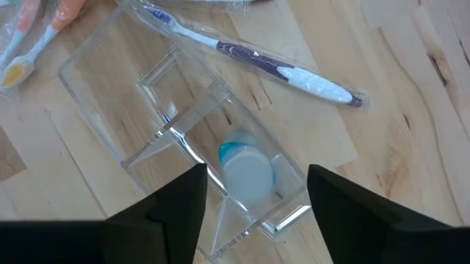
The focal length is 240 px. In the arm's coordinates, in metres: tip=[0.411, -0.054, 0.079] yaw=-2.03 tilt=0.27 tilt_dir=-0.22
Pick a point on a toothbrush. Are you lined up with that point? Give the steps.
Toothbrush: pixel (301, 78)
Going straight down, the gripper lands at: (258, 173)
Error right in the image ≈ 0.034 m
Error up in the image ≈ 0.053 m
Image right, in the arm's axes = (cos(yaw), sin(yaw)) = (cos(-2.03), sin(-2.03)) = (-0.443, -0.896)
Image up, in the arm's axes = (-sin(yaw), cos(yaw)) = (0.896, -0.443)
Move = error right · image right + error up · image up = 0.034 · (-0.443, -0.896) + 0.053 · (0.896, -0.443) = (0.032, -0.054) m
Target = tip + move = (0.411, -0.054) + (0.032, -0.054) = (0.443, -0.108) m
Distance to move = √(0.032² + (-0.054)²) = 0.063 m
Lined up (within 0.02 m)? 0.063 ≥ 0.02, so no
